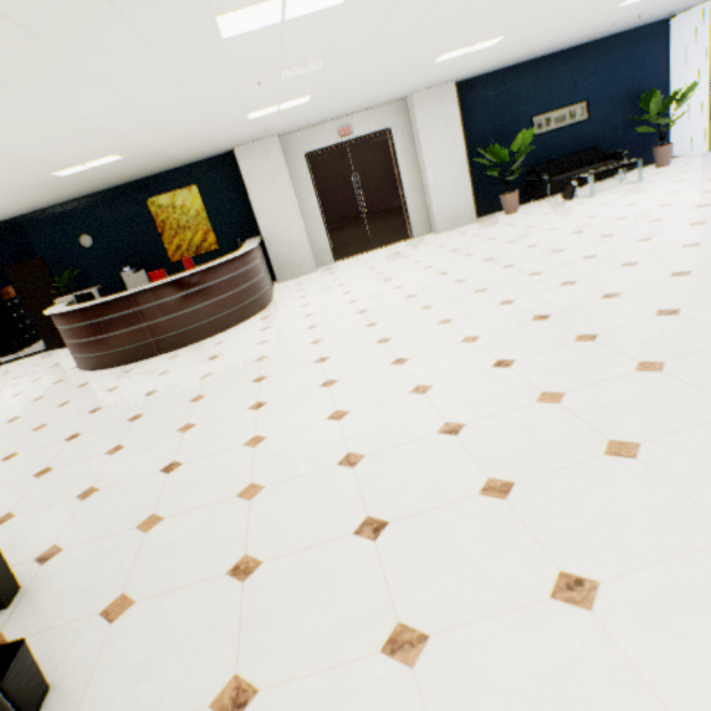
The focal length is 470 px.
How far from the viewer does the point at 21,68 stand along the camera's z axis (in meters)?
3.06

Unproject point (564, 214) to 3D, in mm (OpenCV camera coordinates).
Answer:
(4048, -2718, 9519)

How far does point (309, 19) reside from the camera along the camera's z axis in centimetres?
391

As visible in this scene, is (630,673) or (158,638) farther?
(158,638)

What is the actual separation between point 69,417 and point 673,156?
47.3ft

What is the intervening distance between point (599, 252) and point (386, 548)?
220 inches

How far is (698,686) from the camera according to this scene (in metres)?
1.55

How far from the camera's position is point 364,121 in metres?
10.9

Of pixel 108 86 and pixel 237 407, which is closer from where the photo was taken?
pixel 108 86

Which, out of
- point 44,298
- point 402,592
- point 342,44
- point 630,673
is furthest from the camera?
point 44,298

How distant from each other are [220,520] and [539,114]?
11.9m

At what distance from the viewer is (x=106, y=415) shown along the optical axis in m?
5.63

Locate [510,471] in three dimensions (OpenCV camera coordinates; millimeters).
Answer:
(907, 695, 2792)

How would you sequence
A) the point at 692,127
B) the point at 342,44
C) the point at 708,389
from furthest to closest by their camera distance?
the point at 692,127, the point at 342,44, the point at 708,389

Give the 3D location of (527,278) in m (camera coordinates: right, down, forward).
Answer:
(2.21, -0.97, 6.24)

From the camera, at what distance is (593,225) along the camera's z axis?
26.1 ft

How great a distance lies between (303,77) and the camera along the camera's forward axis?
5816 mm

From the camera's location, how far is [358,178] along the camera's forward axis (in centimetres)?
1128

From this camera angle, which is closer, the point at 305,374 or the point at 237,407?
the point at 237,407

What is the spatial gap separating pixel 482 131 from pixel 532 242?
4.69 m

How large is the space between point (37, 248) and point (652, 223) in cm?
1205

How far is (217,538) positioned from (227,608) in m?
0.61

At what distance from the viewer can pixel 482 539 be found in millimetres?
2360
